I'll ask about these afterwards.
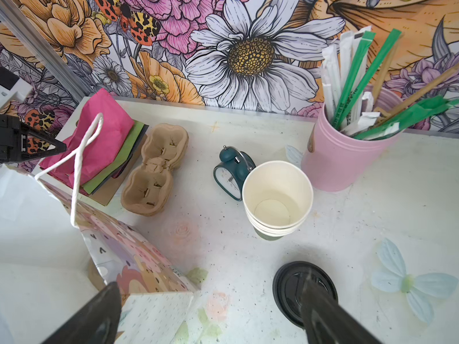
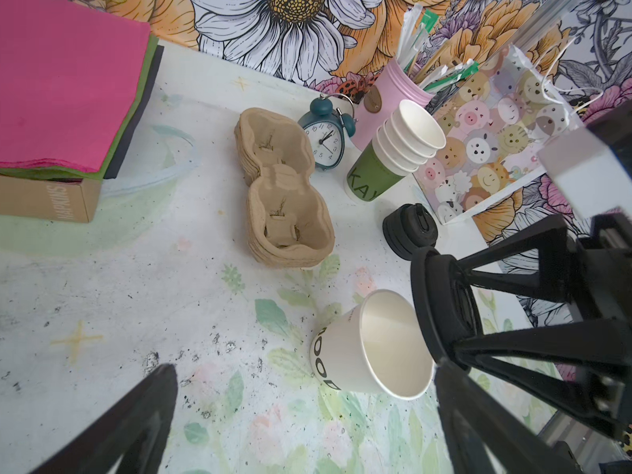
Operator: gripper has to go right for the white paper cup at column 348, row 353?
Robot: yes
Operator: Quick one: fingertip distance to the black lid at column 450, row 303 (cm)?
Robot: roughly 12.0 cm
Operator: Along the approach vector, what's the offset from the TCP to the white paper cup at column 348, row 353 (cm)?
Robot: roughly 10.6 cm
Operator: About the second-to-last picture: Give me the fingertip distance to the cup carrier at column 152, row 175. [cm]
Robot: roughly 37.4 cm
